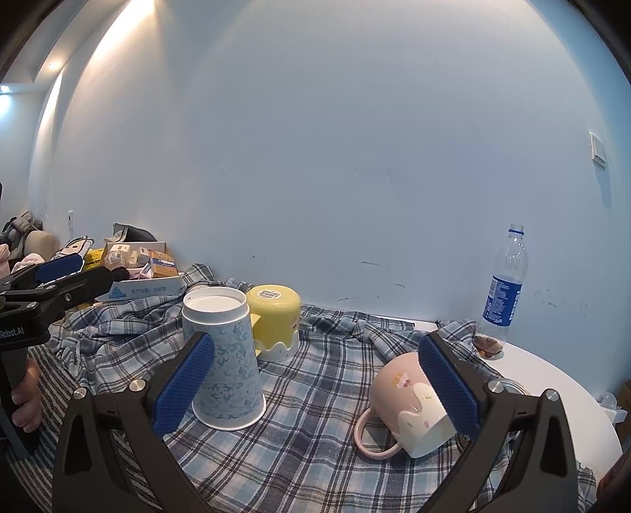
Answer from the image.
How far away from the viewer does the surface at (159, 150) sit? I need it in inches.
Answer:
The depth is 21.2in.
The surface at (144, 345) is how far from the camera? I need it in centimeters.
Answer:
Somewhere near 28.6cm.
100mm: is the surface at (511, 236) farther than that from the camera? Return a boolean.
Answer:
true
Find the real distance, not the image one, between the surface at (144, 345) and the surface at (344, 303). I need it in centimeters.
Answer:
Looks like 39.8cm.
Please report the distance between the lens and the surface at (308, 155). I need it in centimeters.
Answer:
Roughly 46.4cm.
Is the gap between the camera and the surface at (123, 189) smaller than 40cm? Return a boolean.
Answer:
false
